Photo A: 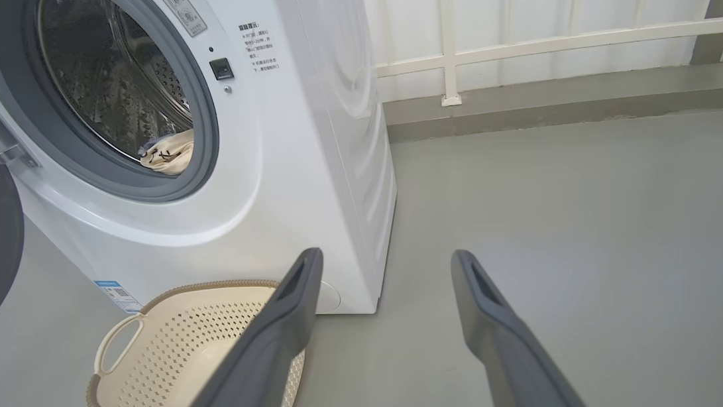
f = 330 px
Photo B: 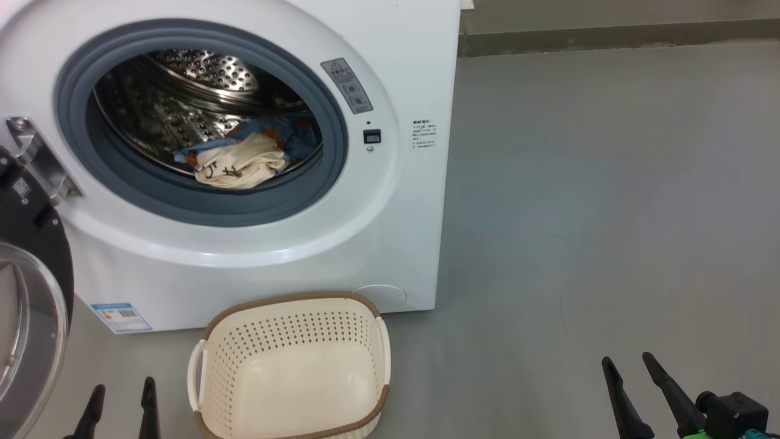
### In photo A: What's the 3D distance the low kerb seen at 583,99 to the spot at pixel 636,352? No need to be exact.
884 millimetres.

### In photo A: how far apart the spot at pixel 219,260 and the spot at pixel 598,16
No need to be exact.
1289 millimetres.

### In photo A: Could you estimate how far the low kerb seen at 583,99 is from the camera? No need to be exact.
1040 millimetres.

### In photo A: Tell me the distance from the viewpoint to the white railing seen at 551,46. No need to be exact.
1024 millimetres.

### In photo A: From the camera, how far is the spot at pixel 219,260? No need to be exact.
562 millimetres.

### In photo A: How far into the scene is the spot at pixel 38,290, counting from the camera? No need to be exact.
930 millimetres.

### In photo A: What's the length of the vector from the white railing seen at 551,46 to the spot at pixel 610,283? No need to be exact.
828 millimetres.

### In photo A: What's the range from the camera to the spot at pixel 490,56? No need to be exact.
1053 millimetres.

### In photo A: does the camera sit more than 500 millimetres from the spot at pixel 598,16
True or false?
True.

